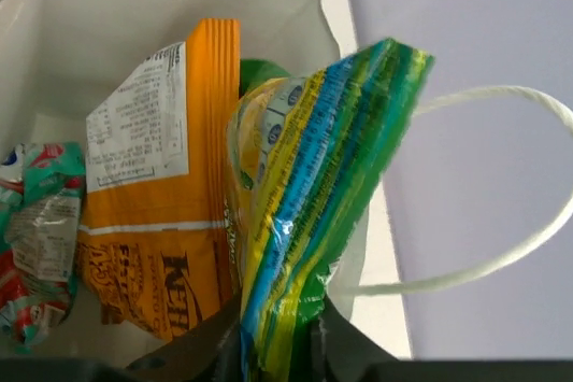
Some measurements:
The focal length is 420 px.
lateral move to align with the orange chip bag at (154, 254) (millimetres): left: 65
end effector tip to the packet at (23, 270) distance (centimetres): 19.8
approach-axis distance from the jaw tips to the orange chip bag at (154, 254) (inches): 1.6
